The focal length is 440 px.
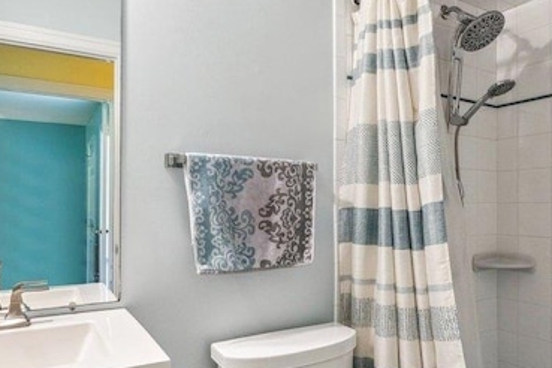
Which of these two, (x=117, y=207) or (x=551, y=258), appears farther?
(x=551, y=258)

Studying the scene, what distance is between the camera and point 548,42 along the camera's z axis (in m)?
1.90

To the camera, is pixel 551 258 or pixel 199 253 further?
pixel 551 258

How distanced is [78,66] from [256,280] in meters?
0.81

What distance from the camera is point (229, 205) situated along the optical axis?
52.0 inches

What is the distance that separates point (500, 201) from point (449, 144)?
457 mm

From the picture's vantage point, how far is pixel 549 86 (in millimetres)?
1872

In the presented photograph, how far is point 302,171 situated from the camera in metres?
1.45

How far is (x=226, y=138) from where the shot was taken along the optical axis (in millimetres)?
1413

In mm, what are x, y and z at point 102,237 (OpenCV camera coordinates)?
(-476, 151, 1247)

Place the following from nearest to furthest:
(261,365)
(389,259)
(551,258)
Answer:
1. (261,365)
2. (389,259)
3. (551,258)

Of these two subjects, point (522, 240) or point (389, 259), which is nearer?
point (389, 259)

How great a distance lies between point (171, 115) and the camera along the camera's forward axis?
52.8 inches

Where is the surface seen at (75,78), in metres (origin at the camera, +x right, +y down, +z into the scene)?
(-0.54, -0.28, 1.26)

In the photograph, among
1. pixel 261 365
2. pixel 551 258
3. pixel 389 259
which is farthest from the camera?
pixel 551 258

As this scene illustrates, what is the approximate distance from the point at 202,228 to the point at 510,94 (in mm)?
1597

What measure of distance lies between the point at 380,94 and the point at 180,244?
0.79 m

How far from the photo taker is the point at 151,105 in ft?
4.33

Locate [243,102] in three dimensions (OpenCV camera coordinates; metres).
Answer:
(-0.10, -0.26, 1.45)

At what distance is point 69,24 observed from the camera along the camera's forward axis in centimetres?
128

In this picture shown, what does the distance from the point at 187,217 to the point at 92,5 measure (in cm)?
64

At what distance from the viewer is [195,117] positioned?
4.50 feet

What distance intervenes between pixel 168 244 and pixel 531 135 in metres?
1.64
